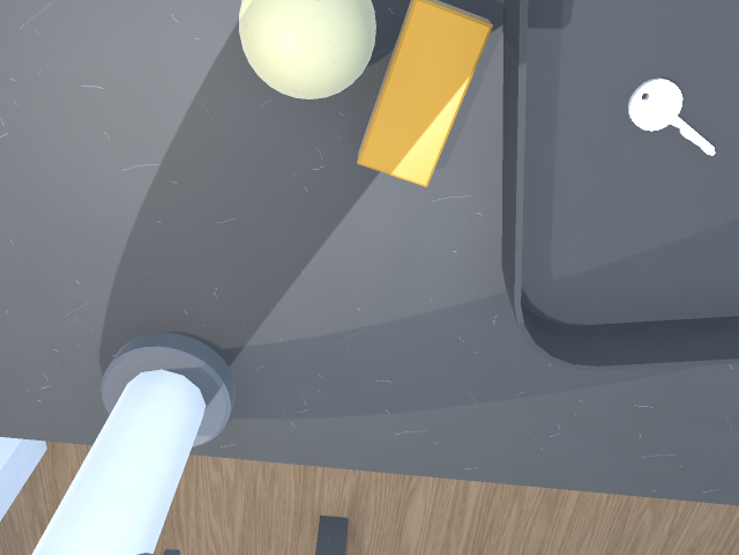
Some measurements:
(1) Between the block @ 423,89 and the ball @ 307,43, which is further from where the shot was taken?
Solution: the block
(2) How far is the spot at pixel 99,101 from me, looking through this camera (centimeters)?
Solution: 37.4 centimeters
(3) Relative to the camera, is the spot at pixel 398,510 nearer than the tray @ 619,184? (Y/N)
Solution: N
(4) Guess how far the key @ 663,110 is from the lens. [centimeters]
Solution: 36.2 centimeters
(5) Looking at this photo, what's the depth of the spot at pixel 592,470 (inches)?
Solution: 19.6 inches
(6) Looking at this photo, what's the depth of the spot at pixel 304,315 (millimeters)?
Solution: 439 millimeters
